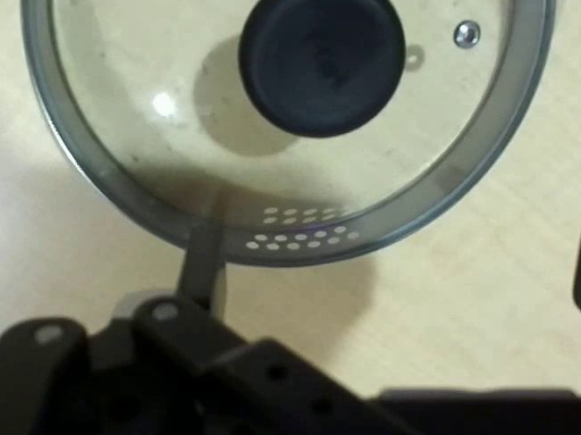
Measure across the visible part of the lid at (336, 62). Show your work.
Physical span ≈ 21.8 cm
Opposite edges: (30, 62), (542, 62)
Span in pixels = 542 − 30 = 512 px
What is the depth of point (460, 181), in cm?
30.2
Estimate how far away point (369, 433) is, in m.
0.08
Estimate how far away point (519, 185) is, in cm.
33.5
